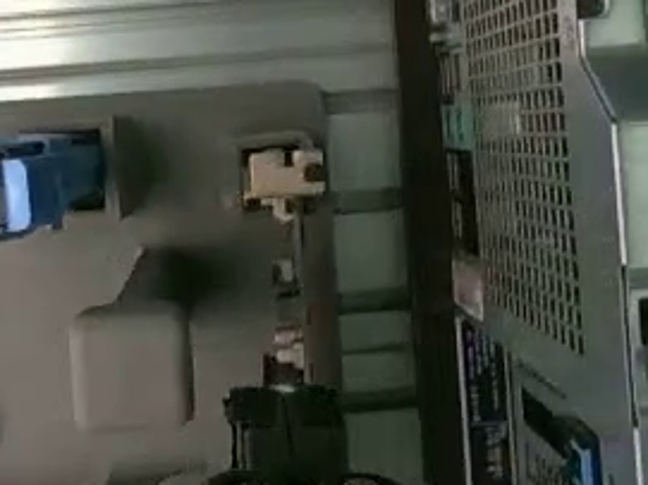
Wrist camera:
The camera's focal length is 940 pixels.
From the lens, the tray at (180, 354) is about 9in away.
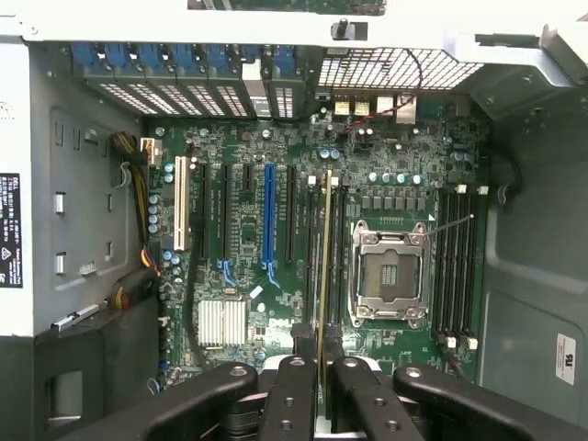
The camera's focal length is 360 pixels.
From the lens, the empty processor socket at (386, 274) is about 14in away.
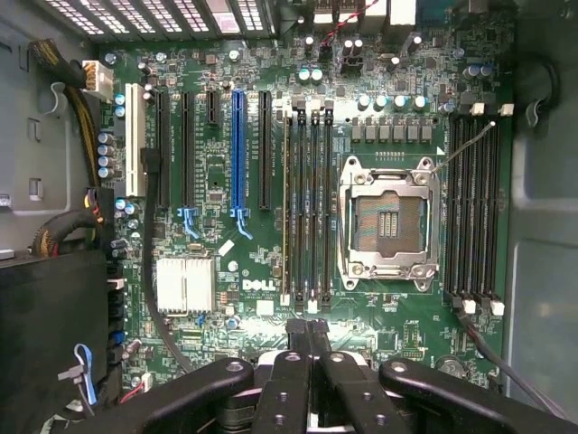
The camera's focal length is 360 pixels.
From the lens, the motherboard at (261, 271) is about 11in away.
